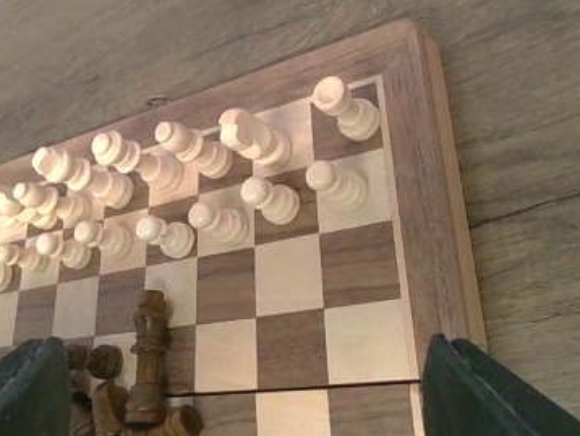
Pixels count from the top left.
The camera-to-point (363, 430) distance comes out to 229 mm.
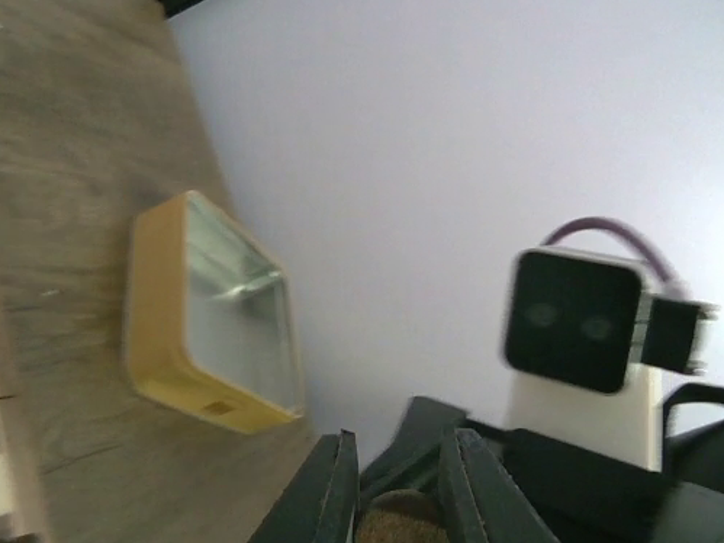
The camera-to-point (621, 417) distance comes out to 188 mm.
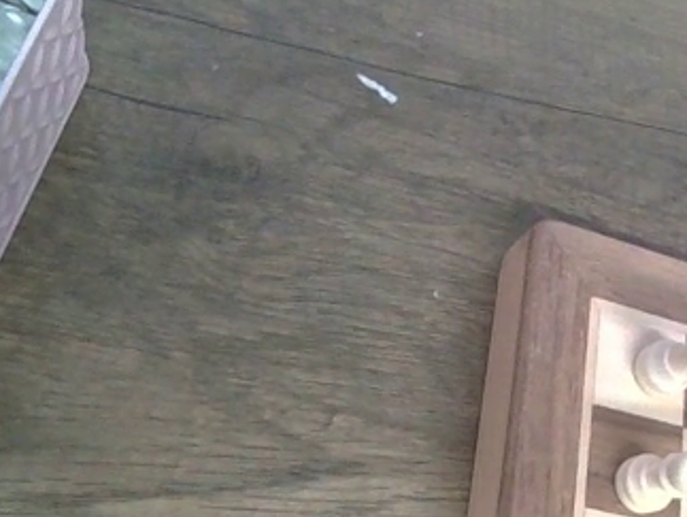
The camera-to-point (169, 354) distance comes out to 232 mm.
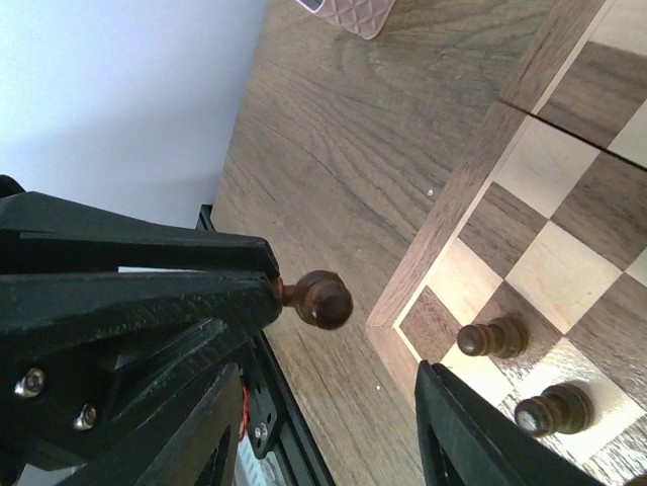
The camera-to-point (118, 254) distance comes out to 110 mm.
